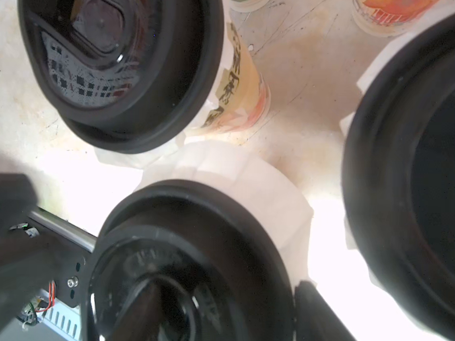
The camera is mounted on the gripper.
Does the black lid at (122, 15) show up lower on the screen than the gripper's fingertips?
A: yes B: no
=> B
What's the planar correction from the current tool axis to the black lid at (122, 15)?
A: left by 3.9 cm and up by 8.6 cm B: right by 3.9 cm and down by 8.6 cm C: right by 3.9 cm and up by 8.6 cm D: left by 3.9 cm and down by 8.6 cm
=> A
